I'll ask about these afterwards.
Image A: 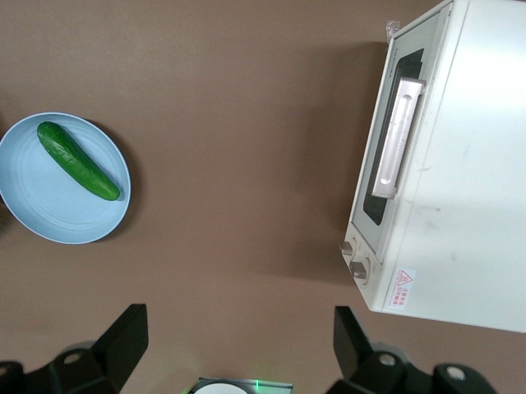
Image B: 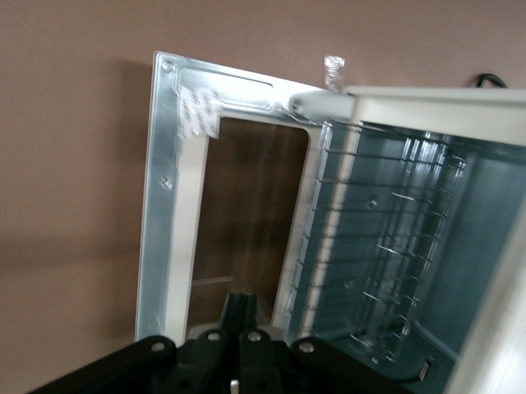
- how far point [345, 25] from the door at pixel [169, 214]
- approx. 237 millimeters
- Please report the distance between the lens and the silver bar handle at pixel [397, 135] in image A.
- approx. 352 millimeters
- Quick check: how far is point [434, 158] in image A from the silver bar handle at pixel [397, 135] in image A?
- approx. 46 millimeters
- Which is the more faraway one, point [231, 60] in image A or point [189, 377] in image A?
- point [189, 377] in image A
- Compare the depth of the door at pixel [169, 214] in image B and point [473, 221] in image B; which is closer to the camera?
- the door at pixel [169, 214] in image B
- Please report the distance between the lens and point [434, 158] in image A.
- approx. 340 millimeters
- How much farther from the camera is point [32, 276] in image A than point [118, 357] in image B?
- 503 millimeters
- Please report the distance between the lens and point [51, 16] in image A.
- approx. 490 millimeters
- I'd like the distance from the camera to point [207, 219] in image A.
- approx. 574 millimeters
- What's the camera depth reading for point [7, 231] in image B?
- approx. 228 millimeters
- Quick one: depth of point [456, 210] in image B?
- approx. 351 millimeters
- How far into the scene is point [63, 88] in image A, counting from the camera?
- approx. 515 millimeters
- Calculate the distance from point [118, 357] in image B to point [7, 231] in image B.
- approx. 196 millimeters
